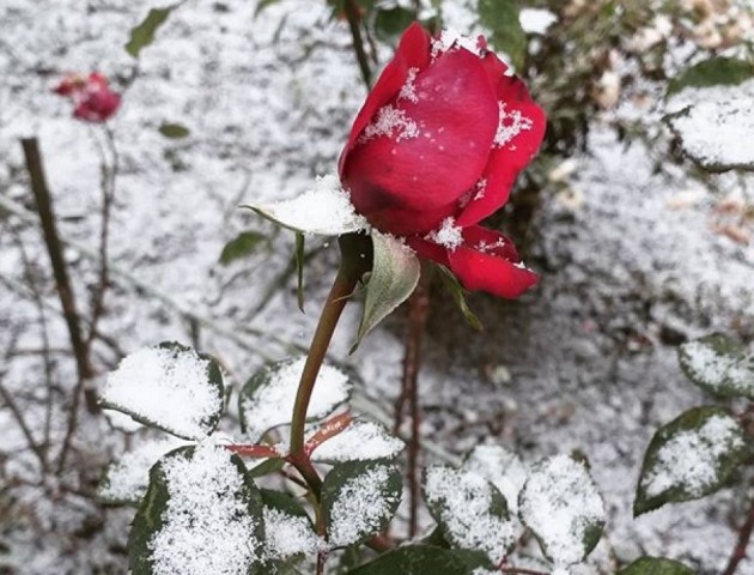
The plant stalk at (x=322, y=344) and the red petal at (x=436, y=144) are six centimetres apart.
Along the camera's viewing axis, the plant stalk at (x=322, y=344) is thirty-two centimetres out.
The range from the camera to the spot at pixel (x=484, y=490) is forty-one centimetres.
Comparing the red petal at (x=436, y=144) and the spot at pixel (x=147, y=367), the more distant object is the spot at pixel (x=147, y=367).
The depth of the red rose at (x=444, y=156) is thirty-one centimetres.
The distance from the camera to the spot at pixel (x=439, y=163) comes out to thirty-one centimetres.
